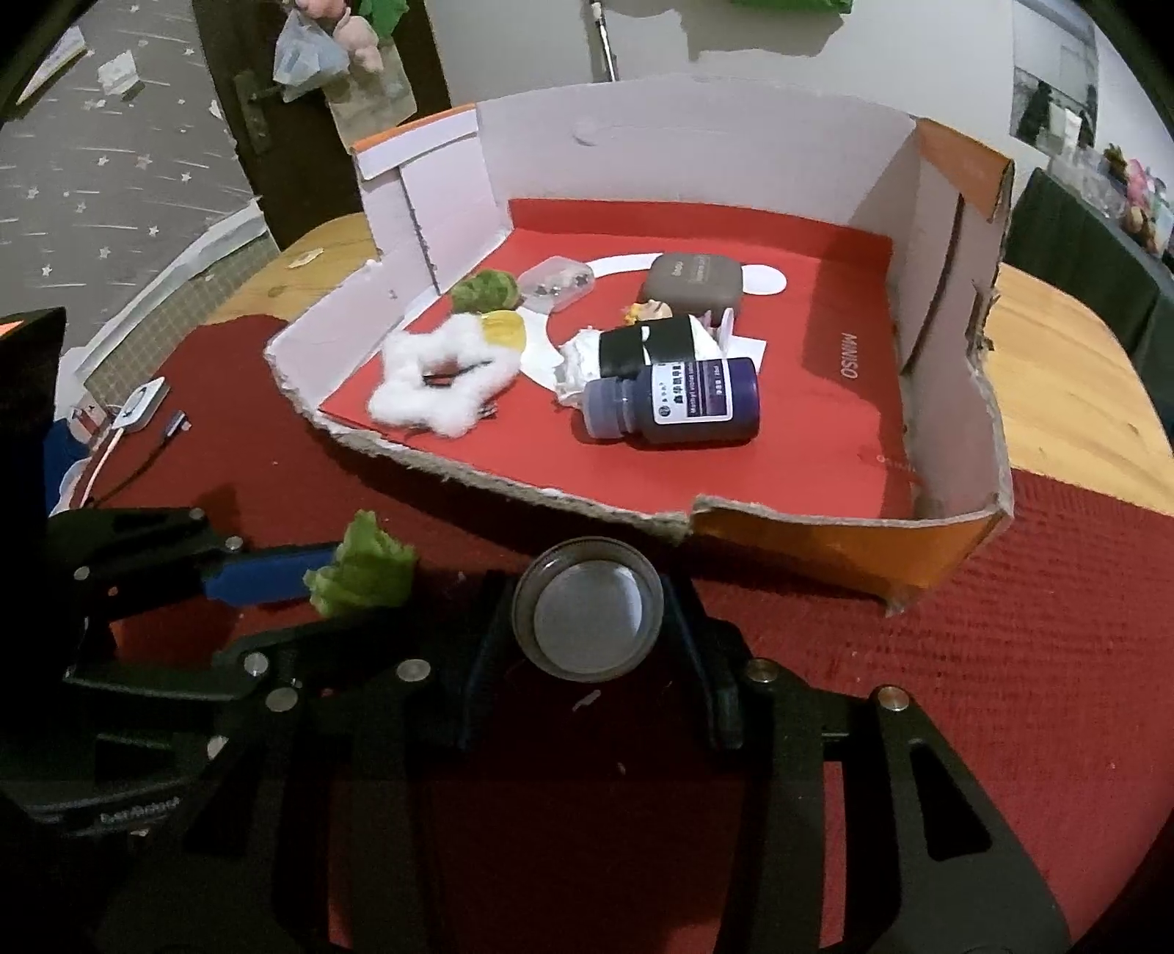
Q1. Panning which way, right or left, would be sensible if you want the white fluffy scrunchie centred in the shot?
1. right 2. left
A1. 2.

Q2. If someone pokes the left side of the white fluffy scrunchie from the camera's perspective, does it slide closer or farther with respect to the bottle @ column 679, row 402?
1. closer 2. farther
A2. 1.

